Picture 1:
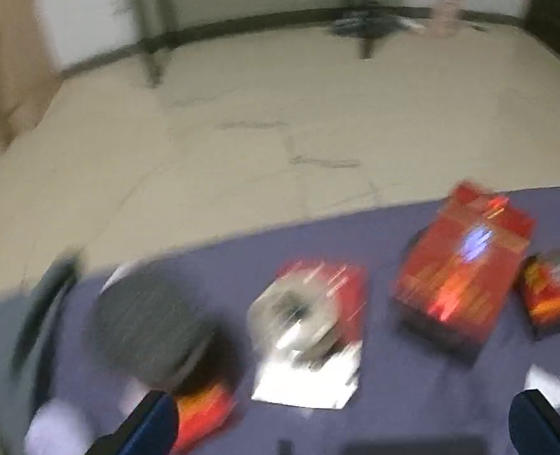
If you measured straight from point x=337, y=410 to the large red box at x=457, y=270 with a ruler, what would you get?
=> In the real scene, point x=337, y=410 and the large red box at x=457, y=270 are separated by 11.2 cm, point to point.
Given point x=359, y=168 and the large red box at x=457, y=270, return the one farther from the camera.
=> Given point x=359, y=168 and the large red box at x=457, y=270, the farther one from the lens is point x=359, y=168.
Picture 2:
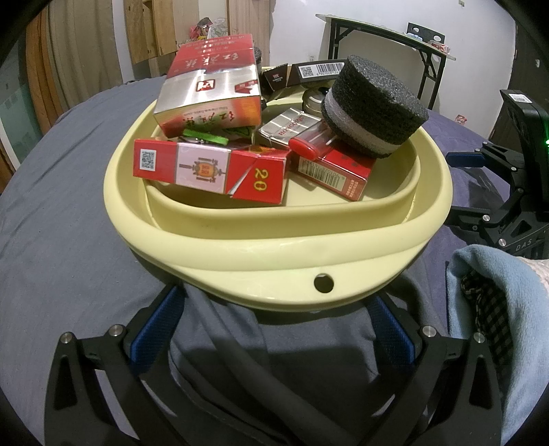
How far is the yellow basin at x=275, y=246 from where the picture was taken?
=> From where the picture was taken, the yellow basin at x=275, y=246 is about 7.4 cm away.
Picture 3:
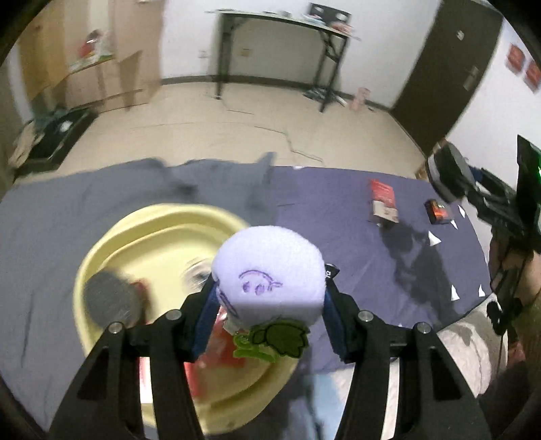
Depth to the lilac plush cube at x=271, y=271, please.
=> The lilac plush cube at x=271, y=271 sits 9.8 cm from the camera.
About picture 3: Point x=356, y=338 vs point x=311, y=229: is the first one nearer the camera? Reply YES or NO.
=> YES.
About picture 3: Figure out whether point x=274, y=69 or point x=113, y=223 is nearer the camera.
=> Of point x=113, y=223 and point x=274, y=69, nearest the camera position is point x=113, y=223.
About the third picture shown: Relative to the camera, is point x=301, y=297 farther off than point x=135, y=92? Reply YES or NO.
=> NO.
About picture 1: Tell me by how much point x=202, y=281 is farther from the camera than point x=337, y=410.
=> Along the optical axis, point x=202, y=281 is offset behind point x=337, y=410 by 6.5 cm.
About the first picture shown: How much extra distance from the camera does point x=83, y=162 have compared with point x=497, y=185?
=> Point x=83, y=162 is farther from the camera than point x=497, y=185 by 22.3 cm.
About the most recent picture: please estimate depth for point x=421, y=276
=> The camera sees point x=421, y=276 at a depth of 30.3 cm.
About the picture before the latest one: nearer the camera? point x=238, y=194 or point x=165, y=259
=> Depth-wise, of point x=238, y=194 and point x=165, y=259, the nearer is point x=165, y=259.
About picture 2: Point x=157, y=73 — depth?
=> Point x=157, y=73 sits 129.8 cm from the camera.
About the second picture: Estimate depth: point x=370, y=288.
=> Measured from the camera, point x=370, y=288 is 7.0 cm away.
